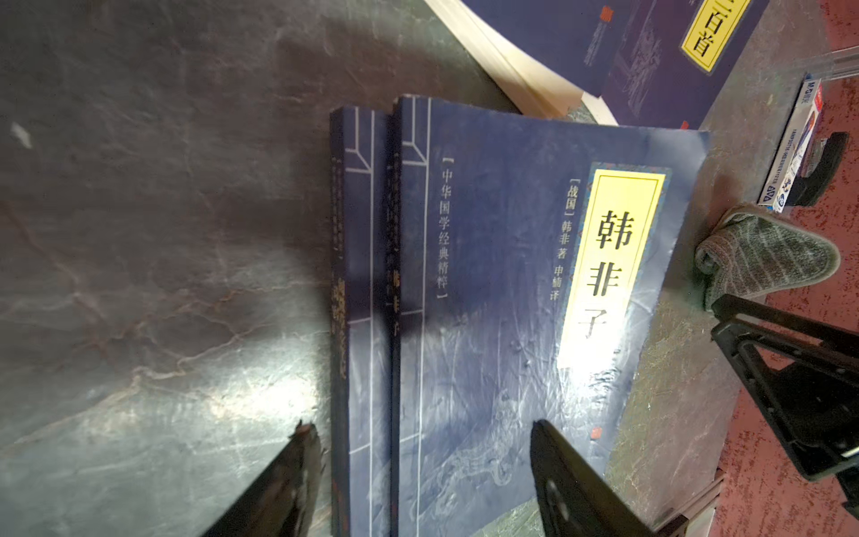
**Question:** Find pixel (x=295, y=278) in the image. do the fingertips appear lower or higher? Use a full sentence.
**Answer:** In the image, the fingertips appear lower than pixel (x=295, y=278).

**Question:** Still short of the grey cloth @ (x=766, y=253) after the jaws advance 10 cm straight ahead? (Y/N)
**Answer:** Y

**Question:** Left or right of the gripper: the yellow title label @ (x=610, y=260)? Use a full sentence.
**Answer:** The yellow title label @ (x=610, y=260) lies to the gripper's right.

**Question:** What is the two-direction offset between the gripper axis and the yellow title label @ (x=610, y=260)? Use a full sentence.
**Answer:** To center the yellow title label @ (x=610, y=260) on the tool axis, the gripper moves 0.083 m right and 0.029 m up.

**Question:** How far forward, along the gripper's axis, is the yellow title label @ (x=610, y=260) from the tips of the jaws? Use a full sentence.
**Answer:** The approach-axis offset between the TCP and the yellow title label @ (x=610, y=260) is 0.059 m.

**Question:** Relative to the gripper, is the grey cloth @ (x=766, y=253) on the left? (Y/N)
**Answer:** N

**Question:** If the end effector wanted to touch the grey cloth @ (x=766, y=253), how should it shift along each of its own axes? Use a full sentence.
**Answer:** Using the gripper's own axes, the move from the fingertips to the grey cloth @ (x=766, y=253) is 0.368 m right, 0.047 m down and 0.233 m forward.

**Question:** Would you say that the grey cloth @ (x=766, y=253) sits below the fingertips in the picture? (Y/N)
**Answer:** N.

